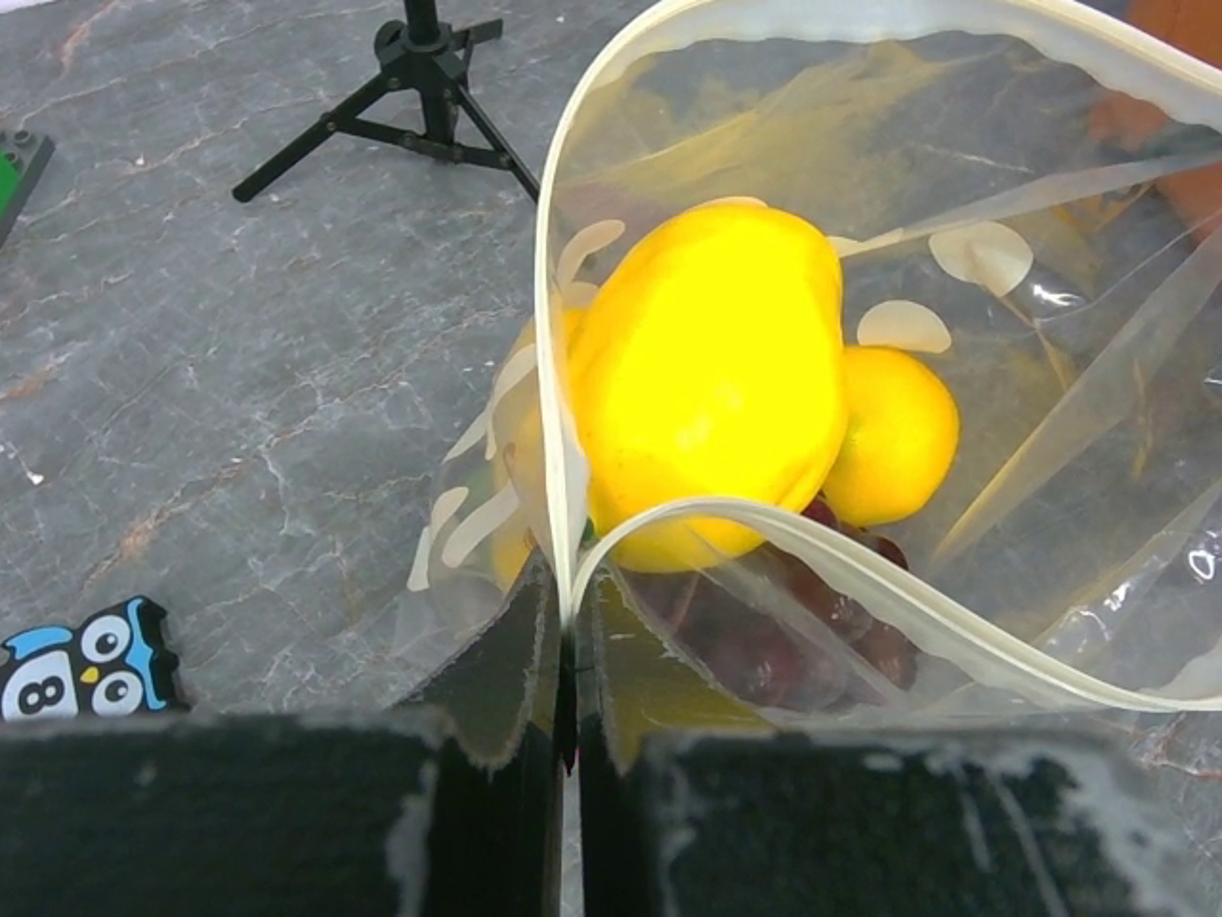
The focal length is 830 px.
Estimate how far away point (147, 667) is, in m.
0.30
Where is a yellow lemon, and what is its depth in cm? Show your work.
Pixel: (898, 449)
Edge pixels: (881, 522), (908, 356)
Span in the image = sqrt((908 - 881)^2 + (522 - 356)^2) = 168 px
True span ≈ 5.2 cm
Distance from the camera = focal length * true span / span in the image = 830 * 5.2 / 168 = 25.7 cm
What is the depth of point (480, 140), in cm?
44.8
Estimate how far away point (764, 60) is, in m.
0.15
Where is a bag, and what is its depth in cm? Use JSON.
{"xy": [1095, 211], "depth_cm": 17.5}
